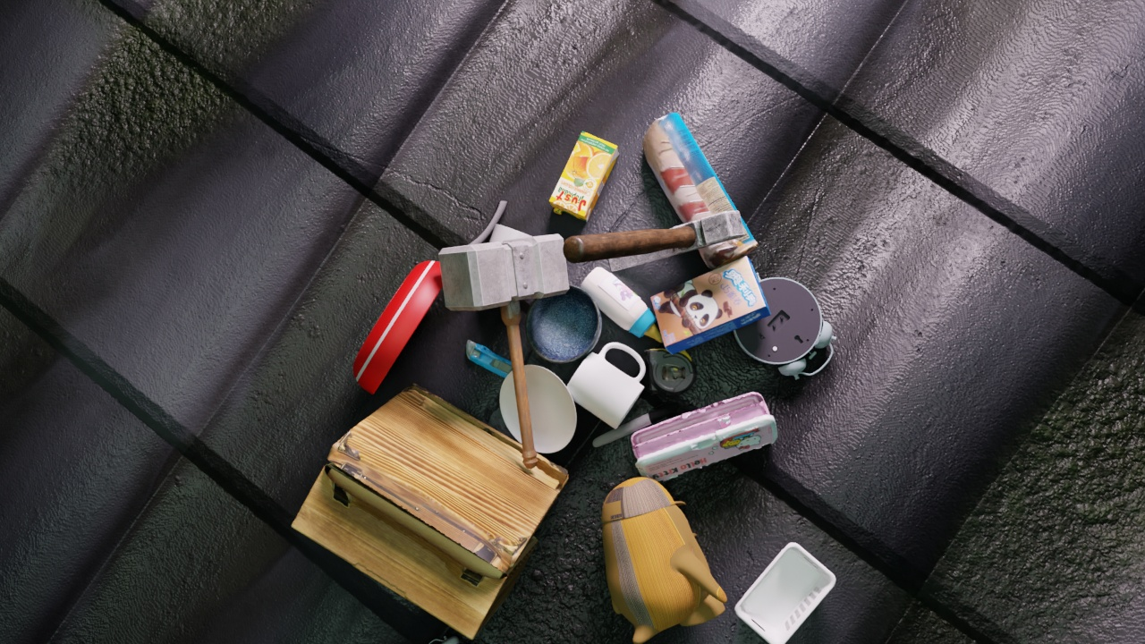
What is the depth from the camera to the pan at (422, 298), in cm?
118.4
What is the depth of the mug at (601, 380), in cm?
118.6
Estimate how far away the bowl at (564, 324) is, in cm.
119.9
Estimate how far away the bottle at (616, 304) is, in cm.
119.8
